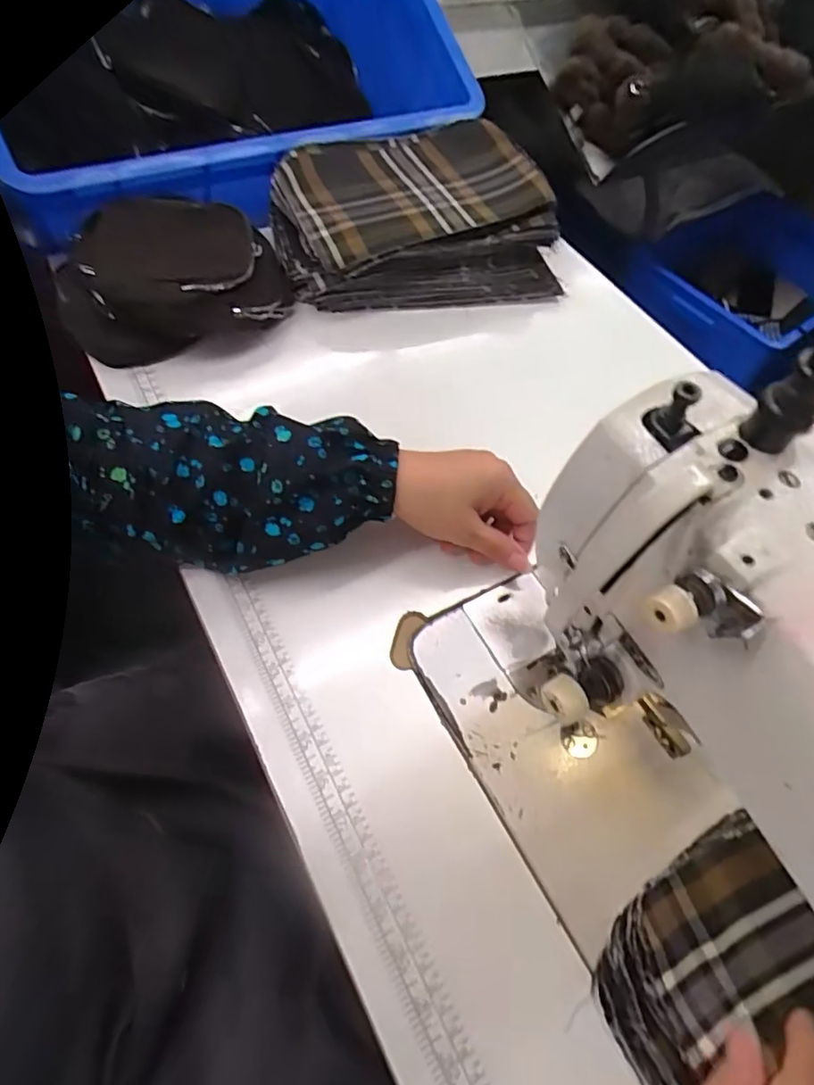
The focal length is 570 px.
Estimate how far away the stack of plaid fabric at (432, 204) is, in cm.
60.6
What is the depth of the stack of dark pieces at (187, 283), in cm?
52.4
